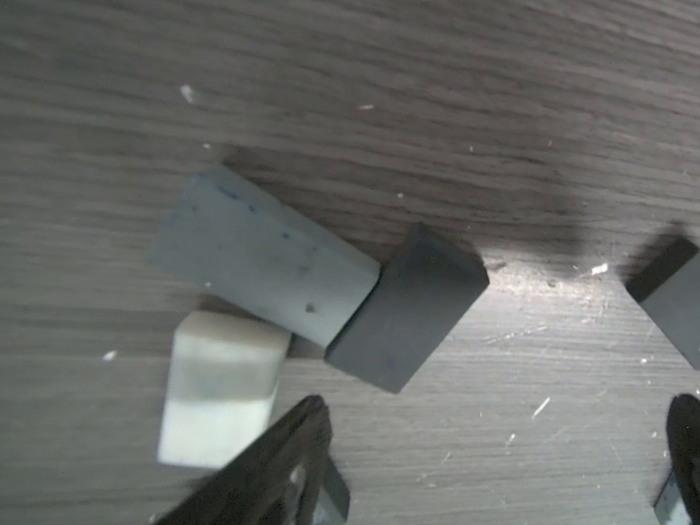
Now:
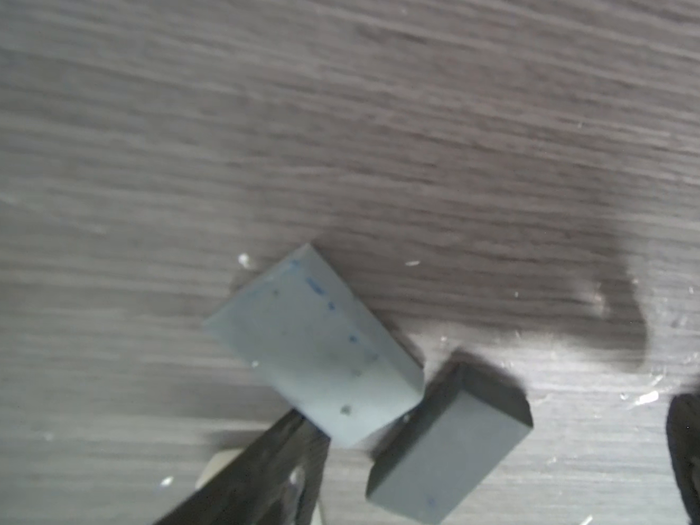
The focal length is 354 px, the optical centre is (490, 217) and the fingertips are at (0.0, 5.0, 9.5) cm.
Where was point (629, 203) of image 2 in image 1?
[577, 53]
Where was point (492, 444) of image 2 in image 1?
[450, 298]
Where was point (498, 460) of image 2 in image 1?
[457, 319]
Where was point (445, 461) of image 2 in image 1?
[402, 318]
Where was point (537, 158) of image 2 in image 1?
out of view
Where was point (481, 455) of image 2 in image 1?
[439, 312]
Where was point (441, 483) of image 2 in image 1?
[400, 343]
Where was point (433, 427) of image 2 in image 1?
[388, 281]
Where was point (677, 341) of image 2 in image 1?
[624, 208]
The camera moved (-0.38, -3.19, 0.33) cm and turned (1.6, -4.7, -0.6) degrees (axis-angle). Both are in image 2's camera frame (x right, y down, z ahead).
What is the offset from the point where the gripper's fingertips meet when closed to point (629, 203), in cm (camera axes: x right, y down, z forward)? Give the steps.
Same point in image 1: (577, 53)
Lens distortion: small
Corrected for the turn = (577, 53) rotated by (-1.6, 4.7, 0.6) degrees = (609, 62)
Disparity in y = 62 − 203 = -141 px
Pixels from centre = 62 − 217 = -155 px
Depth = (focal length × move down − pixels from centre × move ahead) ÷ disparity = (354 × (-3.19) − (-155) × 0.33) ÷ (-141) = (-1129.26 − (-51.15)) ÷ (-141) = -1078.11 ÷ (-141) = 7.6 cm
Right of the camera = (x − centre x) × depth ÷ focal length = (629 − 490) × 7.6 ÷ 354 = 3.0 cm
Down from the camera = (y − centre y) × depth ÷ focal length = (203 − 217) × 7.6 ÷ 354 = -0.3 cm
From the fingertips = (right, down, depth) − fingertips = (3.0, -0.3, 7.6) − (0.0, 5.0, 9.5) = (3.0, -5.3, -1.9) cm
Would the fingertips close on that exact spot? no
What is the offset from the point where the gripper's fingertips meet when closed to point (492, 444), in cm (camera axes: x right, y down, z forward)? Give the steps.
Same point in image 1: (450, 298)
Lens distortion: small
Corrected for the turn = (450, 298) rotated by (-1.6, 4.7, 0.6) degrees = (478, 308)
Disparity in y = 308 − 444 = -136 px
Pixels from centre = 308 − 217 = 91 px
Depth = (focal length × move down − pixels from centre × move ahead) ÷ disparity = (354 × (-3.19) − 91 × 0.33) ÷ (-136) = (-1129.26 − 30.03) ÷ (-136) = -1159.29 ÷ (-136) = 8.5 cm
Right of the camera ≈ 0.0 cm
Down from the camera ≈ 5.1 cm
From the fingertips = (right, down, depth) − fingertips = (0.0, 5.1, 8.5) − (0.0, 5.0, 9.5) = (0.0, 0.1, -1.0) cm
Would the fingertips close on that exact spot? yes
